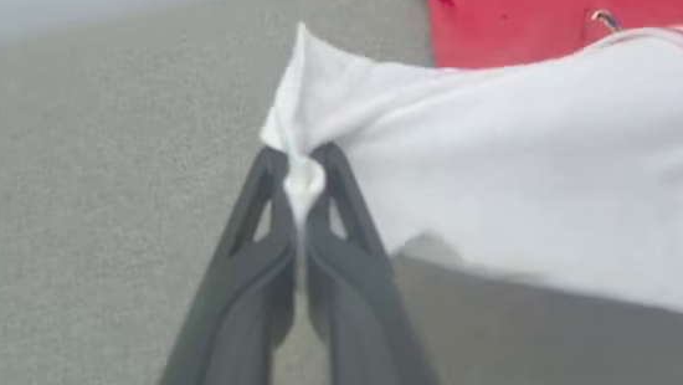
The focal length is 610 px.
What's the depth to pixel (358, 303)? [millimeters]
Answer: 75 millimeters
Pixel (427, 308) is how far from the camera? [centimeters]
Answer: 30.9 centimeters
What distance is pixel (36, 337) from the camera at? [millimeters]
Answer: 315 millimeters
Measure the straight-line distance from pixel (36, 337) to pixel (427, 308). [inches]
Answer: 7.8 inches
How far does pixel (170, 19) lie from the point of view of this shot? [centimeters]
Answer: 47.8 centimeters
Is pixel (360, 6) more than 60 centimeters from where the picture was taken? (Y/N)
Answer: N
